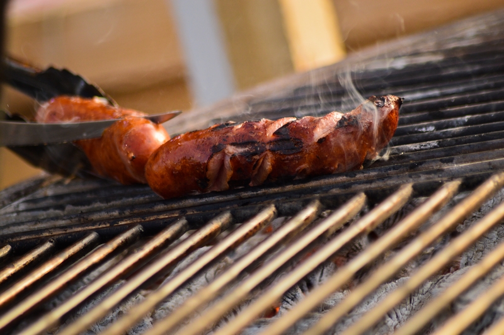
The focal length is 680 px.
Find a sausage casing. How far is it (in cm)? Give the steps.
Pixel: (272, 150)
Endpoints: (145, 174), (397, 123)
Size in pixels = √((397 - 145)² + (174 - 123)²) = 257 px
Physical size ≈ 12.5 cm
Depth = focal length · physical size / size in pixels = 680 · 12.5 / 257 = 33.1 cm
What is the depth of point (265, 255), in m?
0.286
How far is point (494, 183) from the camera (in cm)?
28.9
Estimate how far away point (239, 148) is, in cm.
33.1
